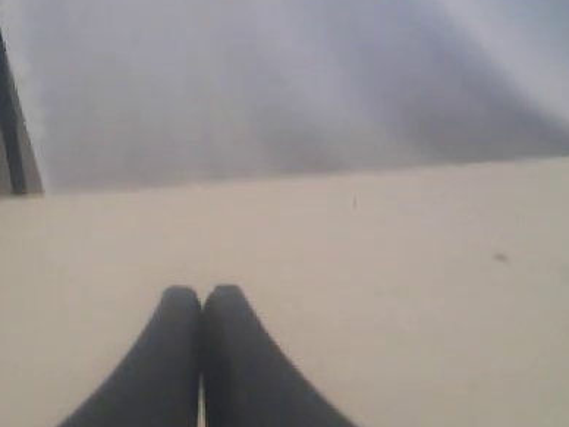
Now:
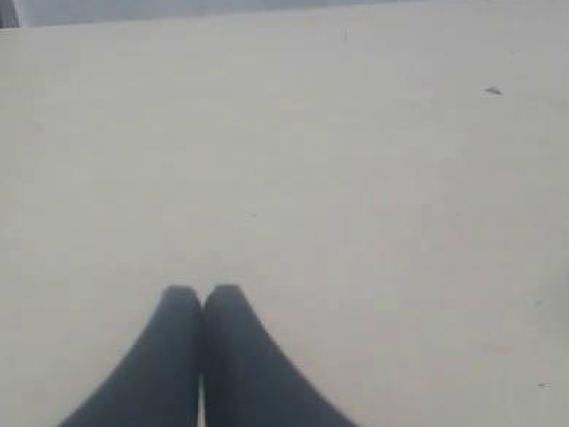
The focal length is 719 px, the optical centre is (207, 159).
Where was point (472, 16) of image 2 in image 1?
[474, 182]
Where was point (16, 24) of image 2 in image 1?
[40, 189]
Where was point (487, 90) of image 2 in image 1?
[493, 256]
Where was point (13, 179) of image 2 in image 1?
[35, 349]
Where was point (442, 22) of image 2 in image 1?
[445, 188]
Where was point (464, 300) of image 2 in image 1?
out of view
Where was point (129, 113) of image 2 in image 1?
[147, 280]
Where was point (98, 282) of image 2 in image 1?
out of view
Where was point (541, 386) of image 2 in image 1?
out of view
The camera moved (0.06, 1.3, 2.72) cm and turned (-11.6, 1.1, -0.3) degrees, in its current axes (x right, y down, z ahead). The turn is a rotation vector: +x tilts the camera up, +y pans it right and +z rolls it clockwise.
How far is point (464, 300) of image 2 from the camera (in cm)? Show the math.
In image 1: out of view, so can't triangulate
Depth by eye ≈ 36.9 cm
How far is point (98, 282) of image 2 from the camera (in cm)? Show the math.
In image 1: out of view, so can't triangulate
Depth by eye ≈ 38.2 cm
